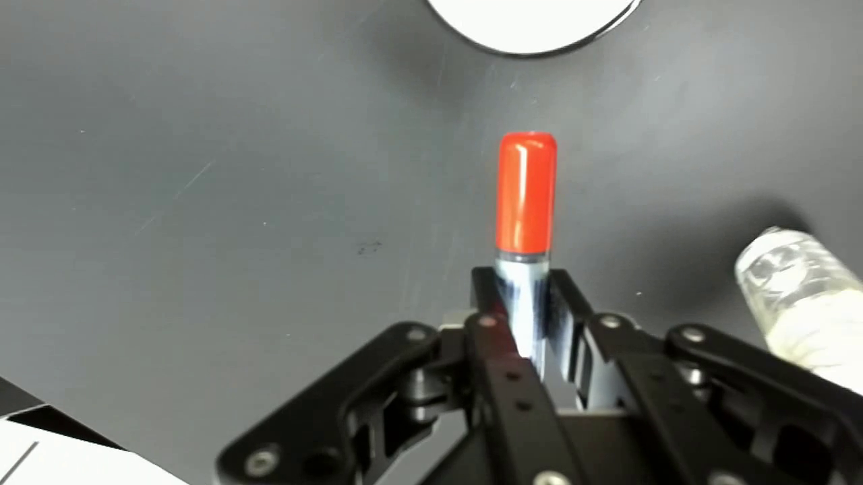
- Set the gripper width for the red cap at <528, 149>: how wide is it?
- 0.7 in
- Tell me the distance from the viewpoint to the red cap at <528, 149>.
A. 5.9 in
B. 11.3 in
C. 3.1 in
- A.
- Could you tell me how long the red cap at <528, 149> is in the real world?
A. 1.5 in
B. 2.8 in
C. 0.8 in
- A.
